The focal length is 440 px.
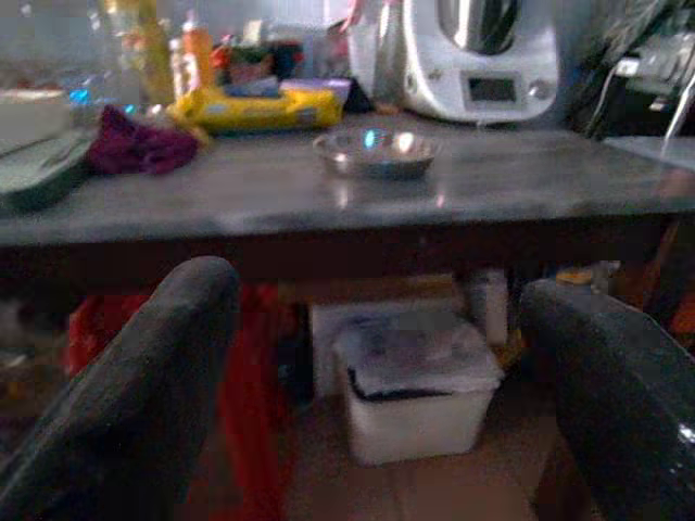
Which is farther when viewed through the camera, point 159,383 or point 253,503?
point 253,503

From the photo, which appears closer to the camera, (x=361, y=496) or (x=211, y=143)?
(x=211, y=143)

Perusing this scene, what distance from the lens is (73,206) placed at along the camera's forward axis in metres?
0.42

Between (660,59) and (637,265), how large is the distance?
0.53 meters

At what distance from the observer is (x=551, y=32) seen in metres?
0.82

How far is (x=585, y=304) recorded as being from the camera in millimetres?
82

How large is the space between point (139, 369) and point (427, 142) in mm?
518

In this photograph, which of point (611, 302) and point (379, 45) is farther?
point (379, 45)

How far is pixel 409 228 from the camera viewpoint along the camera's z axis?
46.5 centimetres

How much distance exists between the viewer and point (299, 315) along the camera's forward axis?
107.0cm

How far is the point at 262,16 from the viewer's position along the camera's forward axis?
3.059ft

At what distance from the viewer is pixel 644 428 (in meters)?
0.06

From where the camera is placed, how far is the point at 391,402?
34.06 inches

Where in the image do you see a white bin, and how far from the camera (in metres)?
[413, 392], 0.862 metres

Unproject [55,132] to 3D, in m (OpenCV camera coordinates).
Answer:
(-0.387, -0.168, 0.571)

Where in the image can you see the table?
(327, 200)

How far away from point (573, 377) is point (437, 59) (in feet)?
2.67

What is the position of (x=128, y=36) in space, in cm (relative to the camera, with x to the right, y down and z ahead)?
(-42.0, -42.4, 82.1)

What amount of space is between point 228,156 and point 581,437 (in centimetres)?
56.3
